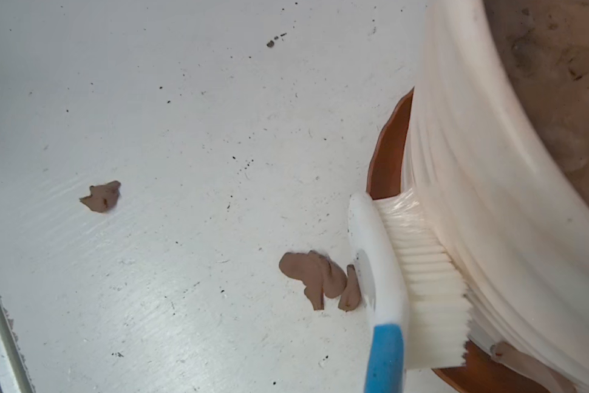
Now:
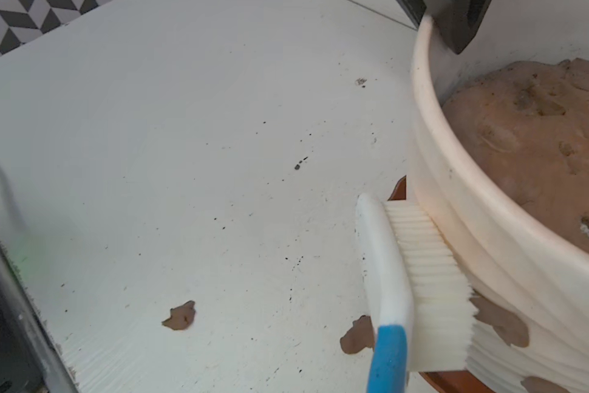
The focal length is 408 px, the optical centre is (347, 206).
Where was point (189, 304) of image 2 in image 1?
[114, 184]
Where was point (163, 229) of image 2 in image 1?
[99, 88]
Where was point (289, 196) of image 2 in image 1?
[255, 82]
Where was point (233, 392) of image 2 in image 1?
[145, 295]
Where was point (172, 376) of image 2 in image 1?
[83, 262]
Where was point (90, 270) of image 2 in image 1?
[10, 118]
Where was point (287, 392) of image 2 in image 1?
[202, 310]
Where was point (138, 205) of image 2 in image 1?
[75, 50]
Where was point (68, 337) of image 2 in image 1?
out of view
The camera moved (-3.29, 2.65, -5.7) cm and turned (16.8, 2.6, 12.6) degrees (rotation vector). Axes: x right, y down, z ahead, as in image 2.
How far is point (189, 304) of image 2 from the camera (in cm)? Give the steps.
Same point in image 1: (114, 184)
Lens distortion: small, but non-square pixels can throw off triangulation
Depth by eye ≈ 28.7 cm
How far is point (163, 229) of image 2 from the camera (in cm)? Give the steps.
Same point in image 1: (99, 88)
Lens distortion: small, but non-square pixels can throw off triangulation
Depth by eye ≈ 31.9 cm
